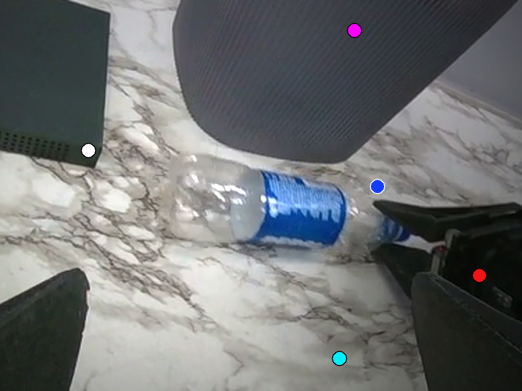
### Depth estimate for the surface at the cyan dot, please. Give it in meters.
0.422 metres

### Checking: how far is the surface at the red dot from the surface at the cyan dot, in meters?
0.127 metres

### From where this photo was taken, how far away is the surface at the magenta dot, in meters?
0.396 metres

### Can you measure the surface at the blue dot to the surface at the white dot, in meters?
0.298 metres

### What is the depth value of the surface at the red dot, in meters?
0.413 metres

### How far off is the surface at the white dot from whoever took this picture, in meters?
0.405 metres

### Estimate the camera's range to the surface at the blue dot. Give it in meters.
0.568 metres

